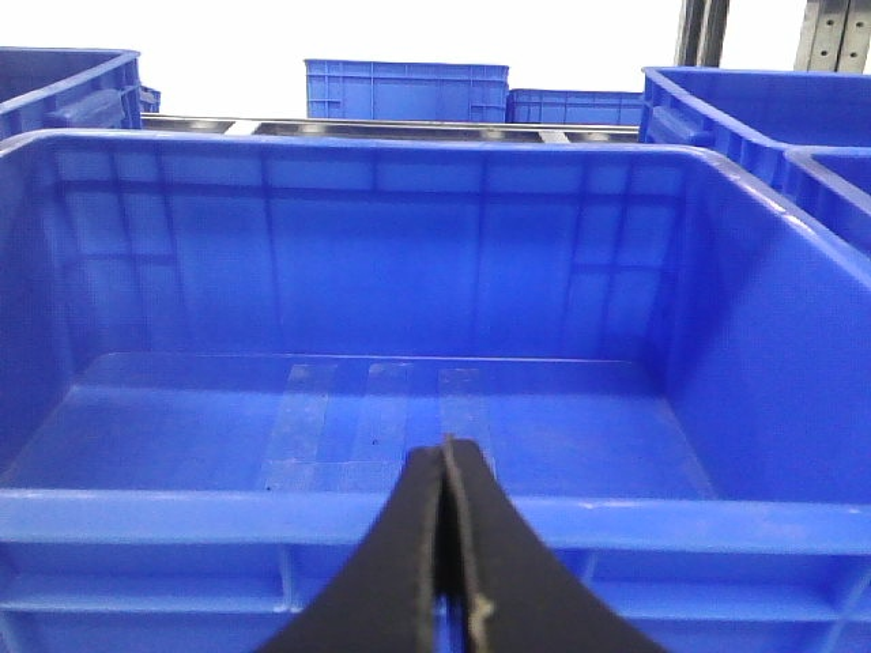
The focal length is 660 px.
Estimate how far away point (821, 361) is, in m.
0.28
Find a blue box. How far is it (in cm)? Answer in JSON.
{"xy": [56, 102], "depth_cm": 49.1}
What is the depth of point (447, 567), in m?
0.10
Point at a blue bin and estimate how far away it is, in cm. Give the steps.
Position in the image: (346, 89)
Edges: (307, 88), (507, 95)
Size in the image = √((507 - 307)² + (95 - 88)²) = 200 px
Actual size ≈ 31.1 cm
Distance = focal length · actual size / size in the image = 660 · 31.1 / 200 = 102.6 cm
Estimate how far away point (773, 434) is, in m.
0.31
